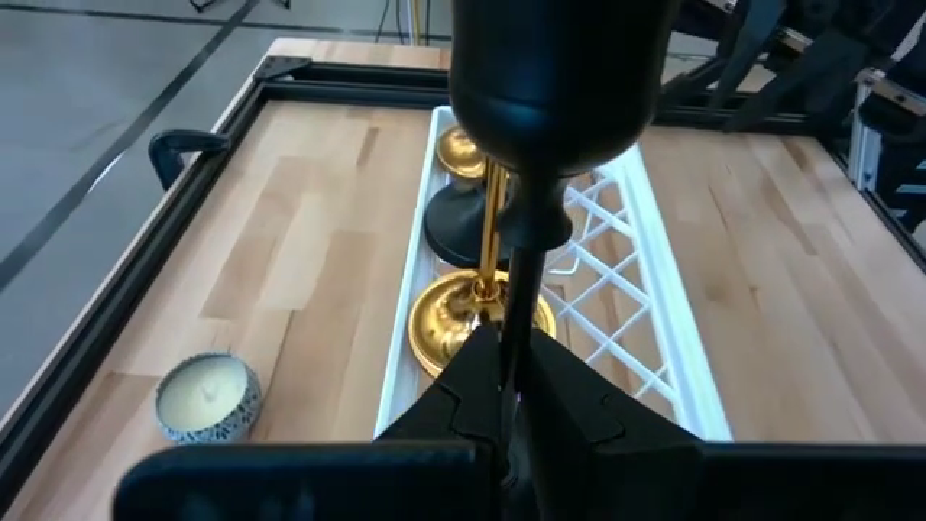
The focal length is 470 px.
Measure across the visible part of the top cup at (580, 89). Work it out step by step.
Actual span: about 3.0 cm
Opposite edges: (450, 89), (659, 89)
Span in pixels = 659 - 450 = 209 px
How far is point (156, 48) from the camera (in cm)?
252.1
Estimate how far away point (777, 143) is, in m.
0.588
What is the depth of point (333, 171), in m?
0.512
